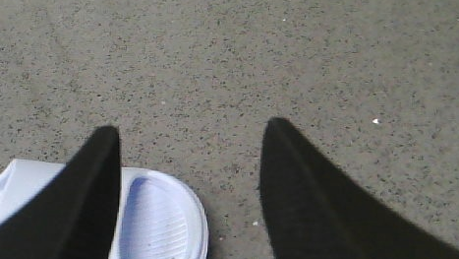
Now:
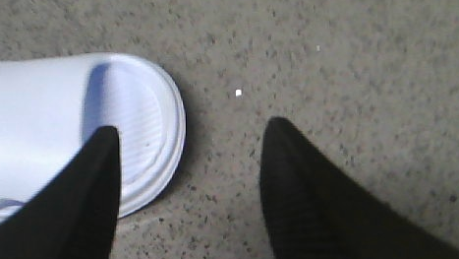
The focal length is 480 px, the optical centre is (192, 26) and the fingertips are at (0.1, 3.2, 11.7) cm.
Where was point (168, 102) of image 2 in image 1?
[195, 220]
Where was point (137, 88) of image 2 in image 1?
[167, 204]
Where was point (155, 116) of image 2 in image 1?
[182, 233]
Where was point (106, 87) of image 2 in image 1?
[141, 200]
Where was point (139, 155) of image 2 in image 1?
out of view
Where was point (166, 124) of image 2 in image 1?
[191, 241]
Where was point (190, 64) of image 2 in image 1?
[214, 190]
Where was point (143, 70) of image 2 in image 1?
[174, 187]
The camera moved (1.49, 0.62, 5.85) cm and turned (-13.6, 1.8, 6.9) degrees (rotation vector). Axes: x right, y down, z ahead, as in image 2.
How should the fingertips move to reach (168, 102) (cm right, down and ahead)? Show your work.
Same point in image 1: (195, 220)
Lens distortion: small
Corrected for the turn = (195, 220) rotated by (13.6, -1.8, -6.9) degrees = (195, 96)
Shift in x = 195 - 168 = 27 px
Pixels from centre = 195 - 192 = 3 px
Depth = (focal length * move right - pixels from centre * move ahead) / shift = (480 * 1.49 - 3 * 5.85) / 27 = (715.2 - 17.55) / 27 = 697.65 / 27 = 25.8 cm
Right of the camera = (x - centre x) * depth / focal length = (168 - 192) * 25.8 / 480 = -1.3 cm
Down from the camera = (y - centre y) * depth / focal length = (102 - 26) * 25.8 / 480 = 4.1 cm
From the fingertips = (right, down, depth) - fingertips = (-1.3, 4.1, 25.8) - (0.1, 3.2, 11.7) = (-1.4, 0.9, 14.1) cm
Between the fingers? no
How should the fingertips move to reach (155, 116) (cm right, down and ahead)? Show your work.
Same point in image 1: (182, 233)
Lens distortion: small
Corrected for the turn = (182, 233) rotated by (13.6, -1.8, -6.9) degrees = (185, 109)
Shift in x = 185 - 155 = 30 px
Pixels from centre = 185 - 192 = -7 px
Depth = (focal length * move right - pixels from centre * move ahead) / shift = (480 * 1.49 - (-7) * 5.85) / 30 = (715.2 - (-40.95)) / 30 = 756.15 / 30 = 25.2 cm
Right of the camera = (x - centre x) * depth / focal length = (155 - 192) * 25.2 / 480 = -1.9 cm
Down from the camera = (y - centre y) * depth / focal length = (116 - 26) * 25.2 / 480 = 4.7 cm
From the fingertips = (right, down, depth) - fingertips = (-1.9, 4.7, 25.2) - (0.1, 3.2, 11.7) = (-2.0, 1.5, 13.5) cm
Between the fingers? no
